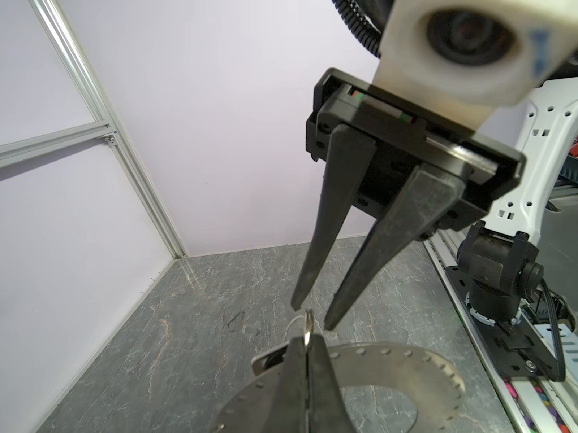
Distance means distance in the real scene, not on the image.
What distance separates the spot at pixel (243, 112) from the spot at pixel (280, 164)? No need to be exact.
about 15 centimetres
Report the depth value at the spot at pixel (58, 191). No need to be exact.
about 54 centimetres
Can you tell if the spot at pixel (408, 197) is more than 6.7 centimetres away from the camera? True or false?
true
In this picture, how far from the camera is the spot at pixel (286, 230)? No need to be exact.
about 73 centimetres
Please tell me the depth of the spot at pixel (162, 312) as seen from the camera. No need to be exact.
about 59 centimetres
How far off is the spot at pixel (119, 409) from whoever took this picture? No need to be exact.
about 42 centimetres
